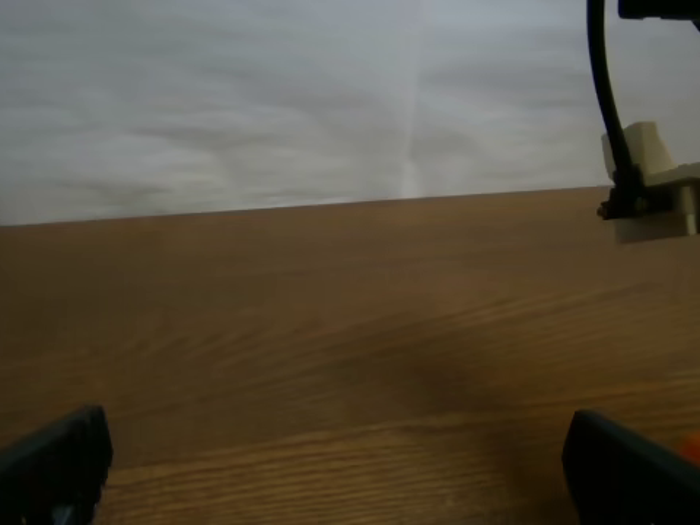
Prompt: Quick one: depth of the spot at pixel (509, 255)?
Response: 54.6 centimeters

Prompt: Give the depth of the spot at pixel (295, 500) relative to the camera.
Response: 27.1 centimeters

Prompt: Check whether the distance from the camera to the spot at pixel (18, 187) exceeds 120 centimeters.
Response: nope

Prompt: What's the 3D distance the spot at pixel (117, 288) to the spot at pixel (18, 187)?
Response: 22.8 centimeters

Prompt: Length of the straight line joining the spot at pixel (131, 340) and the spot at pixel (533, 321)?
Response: 35.4 centimeters

